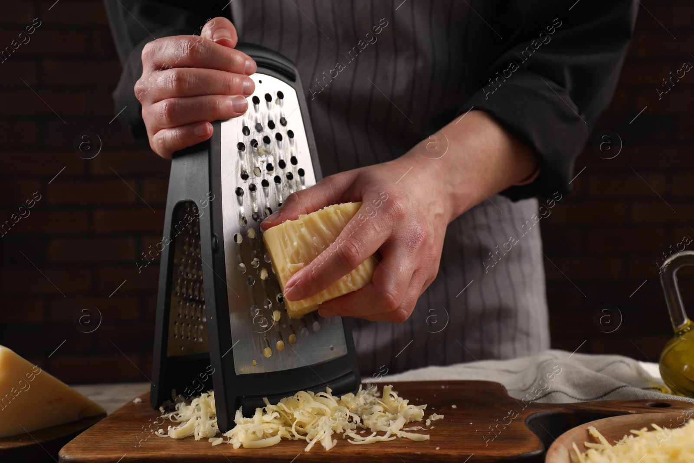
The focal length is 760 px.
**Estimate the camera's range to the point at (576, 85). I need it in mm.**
617

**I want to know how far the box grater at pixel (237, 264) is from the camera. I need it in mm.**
469

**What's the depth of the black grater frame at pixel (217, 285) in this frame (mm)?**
459

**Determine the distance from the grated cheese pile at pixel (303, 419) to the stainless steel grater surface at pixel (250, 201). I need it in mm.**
140

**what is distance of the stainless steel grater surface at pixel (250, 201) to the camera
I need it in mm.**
484

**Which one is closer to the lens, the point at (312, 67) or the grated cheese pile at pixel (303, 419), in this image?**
grated cheese pile at pixel (303, 419)

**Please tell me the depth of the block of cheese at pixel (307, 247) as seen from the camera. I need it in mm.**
459

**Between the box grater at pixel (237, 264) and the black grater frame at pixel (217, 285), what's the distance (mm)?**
19

